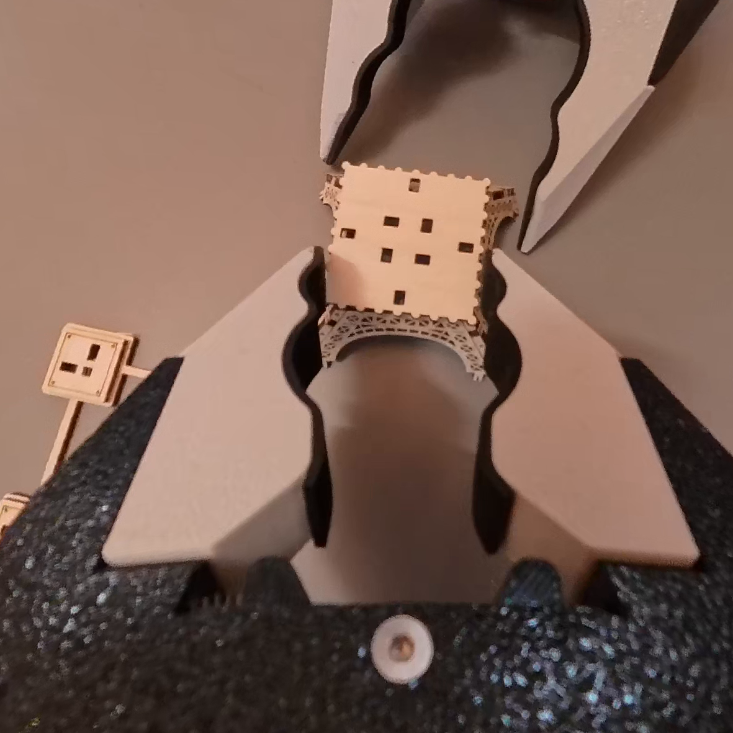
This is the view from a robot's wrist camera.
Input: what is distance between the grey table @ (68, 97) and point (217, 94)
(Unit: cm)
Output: 5.9 centimeters.
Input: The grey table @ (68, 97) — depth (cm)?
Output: 19.8 centimeters.
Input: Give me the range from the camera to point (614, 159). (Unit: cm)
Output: 17.7 centimeters.
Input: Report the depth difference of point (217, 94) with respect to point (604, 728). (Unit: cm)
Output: 14.6 centimeters.
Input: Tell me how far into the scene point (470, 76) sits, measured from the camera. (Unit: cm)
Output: 18.5 centimeters.
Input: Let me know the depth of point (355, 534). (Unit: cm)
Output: 17.5 centimeters.
